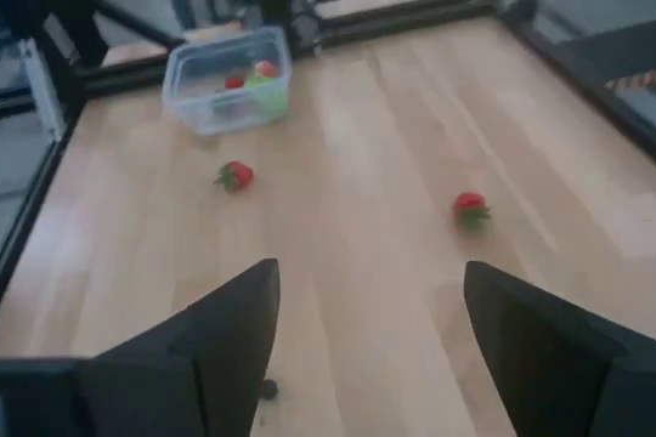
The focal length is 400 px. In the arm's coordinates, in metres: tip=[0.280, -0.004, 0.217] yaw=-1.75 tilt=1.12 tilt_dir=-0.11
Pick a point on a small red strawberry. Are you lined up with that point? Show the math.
Small red strawberry: pixel (235, 175)
Spot straight below the gripper: below the image
Offset right in the image: about -0.169 m
Offset up in the image: about 0.302 m
Image right, in the arm's axes = (cos(yaw), sin(yaw)) = (cos(-1.75), sin(-1.75)) = (-0.178, -0.984)
Image up, in the arm's axes = (-sin(yaw), cos(yaw)) = (0.984, -0.178)
Move = offset right * image right + offset up * image up = -0.169 * (-0.178, -0.984) + 0.302 * (0.984, -0.178) = (0.327, 0.113) m
Target = tip + move = (0.280, -0.004) + (0.327, 0.113) = (0.607, 0.109) m
Distance to move = sqrt(0.327^2 + 0.113^2) = 0.346 m
Lined up (within 0.02 m)? 0.346 >= 0.02, so no
